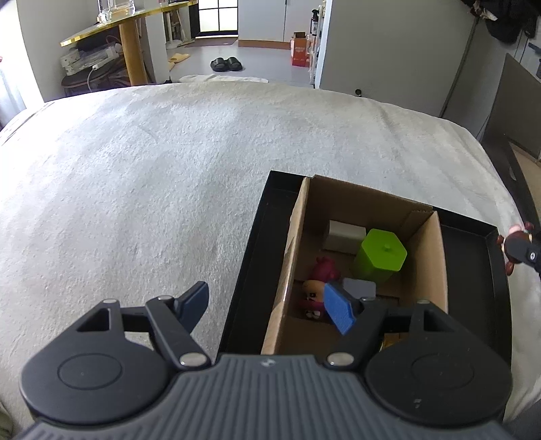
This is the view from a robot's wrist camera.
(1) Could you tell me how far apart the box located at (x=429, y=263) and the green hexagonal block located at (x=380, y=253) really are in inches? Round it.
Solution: about 2 inches
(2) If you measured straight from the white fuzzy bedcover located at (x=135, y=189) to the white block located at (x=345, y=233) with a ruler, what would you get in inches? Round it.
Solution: about 13 inches
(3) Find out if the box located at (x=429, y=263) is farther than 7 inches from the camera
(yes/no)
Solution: yes
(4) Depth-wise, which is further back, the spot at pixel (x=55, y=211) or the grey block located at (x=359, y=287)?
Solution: the spot at pixel (x=55, y=211)
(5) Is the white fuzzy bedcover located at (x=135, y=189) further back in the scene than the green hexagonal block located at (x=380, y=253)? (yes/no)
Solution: yes
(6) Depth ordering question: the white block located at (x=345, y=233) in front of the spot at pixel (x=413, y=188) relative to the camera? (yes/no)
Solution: yes
